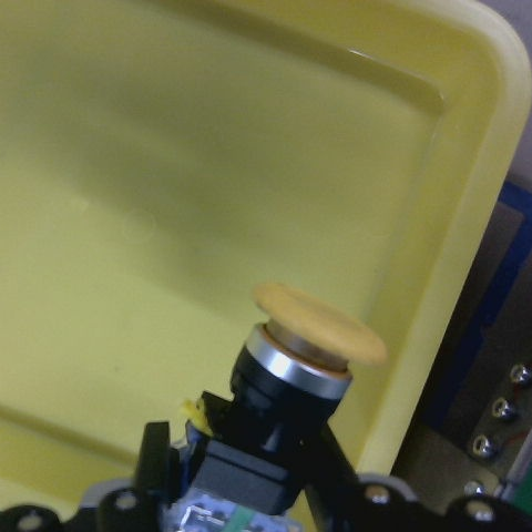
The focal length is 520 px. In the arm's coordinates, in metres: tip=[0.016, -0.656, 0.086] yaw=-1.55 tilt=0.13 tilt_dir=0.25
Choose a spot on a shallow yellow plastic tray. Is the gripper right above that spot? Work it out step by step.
Shallow yellow plastic tray: at (78, 177)
Spot straight below the gripper: (235, 451)
Error right in the image ≈ -0.067 m
Error up in the image ≈ 0.101 m
Image right, in the arm's axes = (cos(yaw), sin(yaw)) = (cos(-1.55), sin(-1.55)) = (0.021, -1.000)
Image up, in the arm's axes = (-sin(yaw), cos(yaw)) = (1.000, 0.021)
Move = error right · image right + error up · image up = -0.067 · (0.021, -1.000) + 0.101 · (1.000, 0.021) = (0.100, 0.069) m
Goal = tip + move = (0.016, -0.656) + (0.100, 0.069) = (0.116, -0.587) m
Length of the move = √(0.100² + 0.069²) = 0.121 m
Lined up (within 0.02 m)? 0.121 ≥ 0.02, so no
